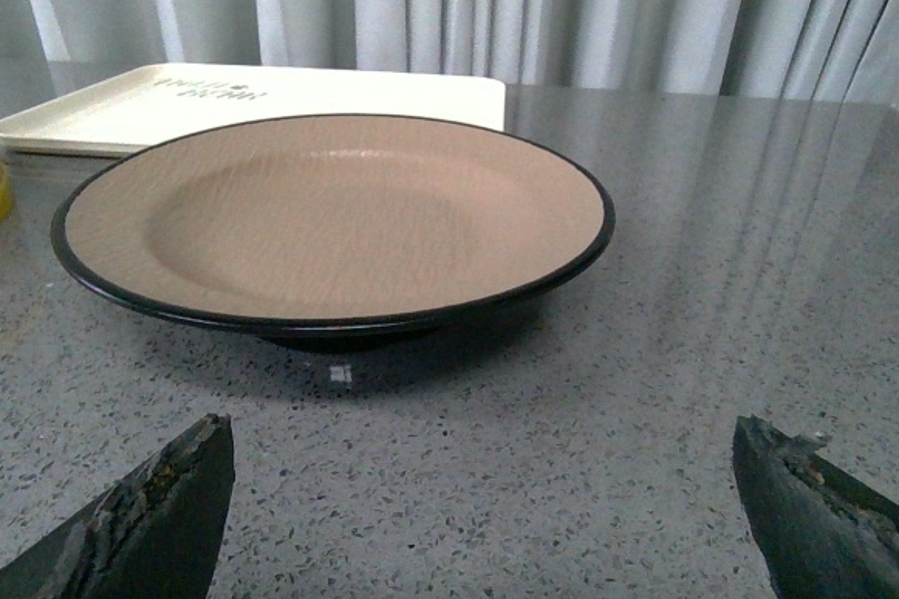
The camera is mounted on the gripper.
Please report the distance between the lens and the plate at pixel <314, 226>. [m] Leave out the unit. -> 0.298
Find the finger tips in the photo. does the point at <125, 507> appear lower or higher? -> lower
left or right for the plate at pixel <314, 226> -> left
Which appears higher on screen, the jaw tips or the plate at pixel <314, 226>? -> the plate at pixel <314, 226>
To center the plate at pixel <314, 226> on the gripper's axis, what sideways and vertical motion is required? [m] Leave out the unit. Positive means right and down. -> [-0.059, 0.051]
